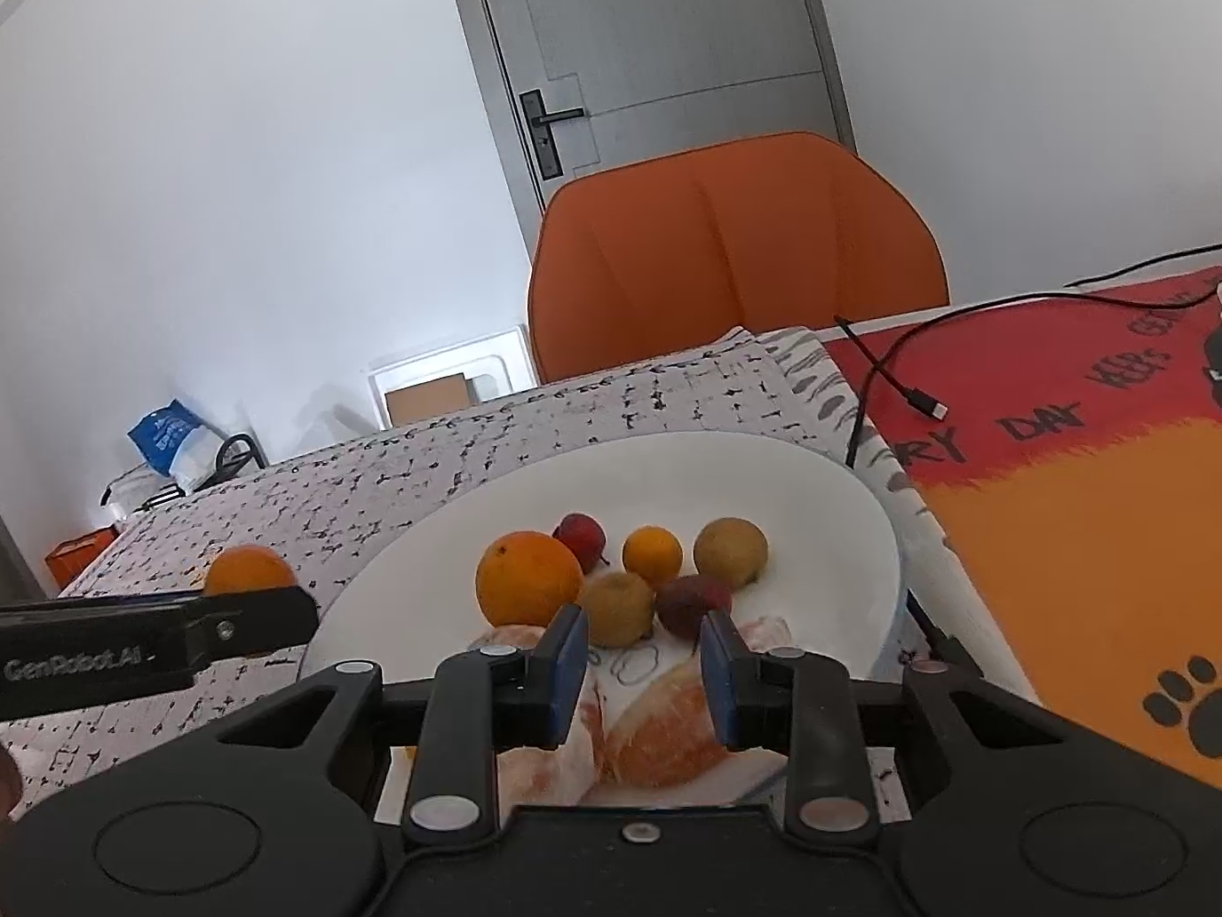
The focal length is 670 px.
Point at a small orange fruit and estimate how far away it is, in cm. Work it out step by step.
Position in the image: (526, 577)
Opposite edges: (475, 579), (582, 577)
Span in pixels = sqrt((582 - 475)^2 + (579 - 577)^2) = 107 px
Actual span: about 3.9 cm
Distance from the camera = focal length * actual span / span in pixels = 670 * 3.9 / 107 = 24.4 cm
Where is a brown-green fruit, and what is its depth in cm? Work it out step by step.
Position in the image: (733, 553)
Opposite edges: (698, 534), (764, 568)
Span in pixels = sqrt((764 - 698)^2 + (568 - 534)^2) = 74 px
Actual span: about 2.6 cm
Distance from the camera = focal length * actual span / span in pixels = 670 * 2.6 / 74 = 23.5 cm
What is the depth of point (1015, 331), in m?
0.409
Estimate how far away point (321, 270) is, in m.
1.619
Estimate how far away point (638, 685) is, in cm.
21.0
